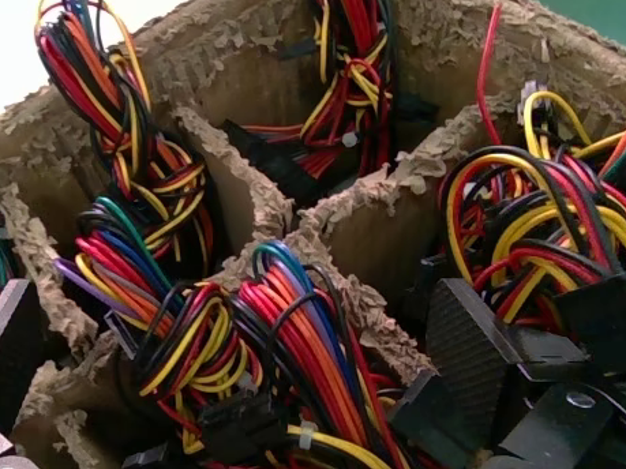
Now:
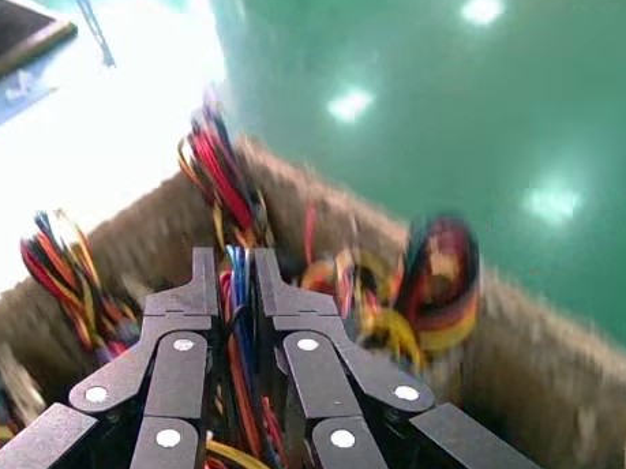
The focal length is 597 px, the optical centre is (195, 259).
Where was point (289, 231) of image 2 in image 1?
[427, 58]
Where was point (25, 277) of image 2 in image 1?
[41, 85]
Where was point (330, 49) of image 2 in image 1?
out of view
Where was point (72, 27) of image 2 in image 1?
out of view
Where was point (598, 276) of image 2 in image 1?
out of view
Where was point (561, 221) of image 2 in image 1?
out of view
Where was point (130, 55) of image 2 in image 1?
out of view
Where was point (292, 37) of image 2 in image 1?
out of view
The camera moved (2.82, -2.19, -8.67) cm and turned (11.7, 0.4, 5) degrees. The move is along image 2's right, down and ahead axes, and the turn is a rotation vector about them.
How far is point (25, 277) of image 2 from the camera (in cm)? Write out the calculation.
Same point in image 1: (41, 85)
Lens distortion: small
Without the rotation = (41, 85) rotated by (-11.7, -0.4, -5) degrees = (33, 225)
Shift in y = 225 − 277 = -52 px
Pixels from centre = 225 − 259 = -34 px
Depth = (focal length × move down − pixels from centre × move ahead) / shift = (597 × (-2.19) − (-34) × (-8.67)) / (-52) = (-1307.43 − 294.78) / (-52) = -1602.21 / (-52) = 30.8 cm
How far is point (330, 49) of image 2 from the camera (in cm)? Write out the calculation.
Same point in image 1: out of view, so can't triangulate
Depth by eye ≈ 211.3 cm
